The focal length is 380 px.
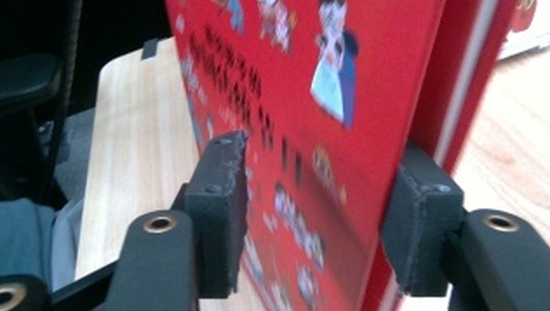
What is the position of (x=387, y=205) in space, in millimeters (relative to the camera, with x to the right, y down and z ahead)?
(25, 11, 85)

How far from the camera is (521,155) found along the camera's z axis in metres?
0.283

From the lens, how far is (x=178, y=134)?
0.393 m

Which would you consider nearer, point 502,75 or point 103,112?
point 502,75

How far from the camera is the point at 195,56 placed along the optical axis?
21.3 cm

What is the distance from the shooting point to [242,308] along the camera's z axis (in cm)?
26.2

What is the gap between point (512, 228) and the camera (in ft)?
0.222

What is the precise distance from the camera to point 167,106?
430 millimetres

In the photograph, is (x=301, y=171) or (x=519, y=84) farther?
(x=519, y=84)

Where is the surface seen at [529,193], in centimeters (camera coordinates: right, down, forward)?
(17.8, 2.7, 26.3)

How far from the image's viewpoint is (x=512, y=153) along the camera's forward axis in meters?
0.286

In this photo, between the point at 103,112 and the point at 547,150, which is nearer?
the point at 547,150

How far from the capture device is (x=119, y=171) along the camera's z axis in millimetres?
377

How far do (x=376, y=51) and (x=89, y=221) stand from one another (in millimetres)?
336

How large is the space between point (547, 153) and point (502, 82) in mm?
84

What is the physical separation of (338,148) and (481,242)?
1.50 inches

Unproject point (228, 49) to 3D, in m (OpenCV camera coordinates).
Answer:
(-0.020, -0.047, 0.166)

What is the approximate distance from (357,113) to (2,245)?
1.339ft

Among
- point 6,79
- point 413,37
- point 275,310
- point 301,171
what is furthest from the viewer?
point 6,79

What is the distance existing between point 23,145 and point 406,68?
538mm

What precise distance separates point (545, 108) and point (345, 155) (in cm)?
29.7

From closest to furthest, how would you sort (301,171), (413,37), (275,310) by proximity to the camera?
(413,37)
(301,171)
(275,310)

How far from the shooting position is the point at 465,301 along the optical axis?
0.070 meters
